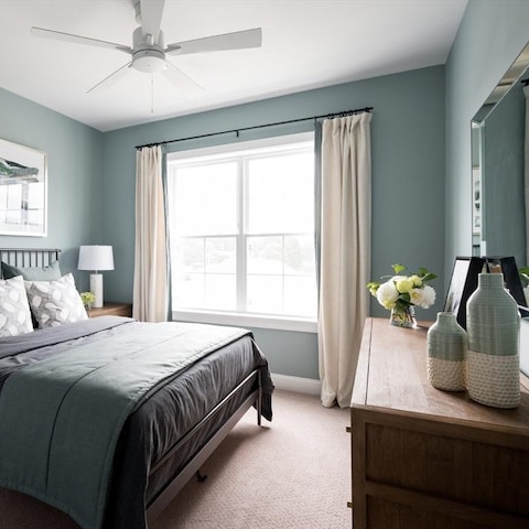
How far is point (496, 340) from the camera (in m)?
0.996
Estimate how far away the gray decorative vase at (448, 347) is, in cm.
111.1
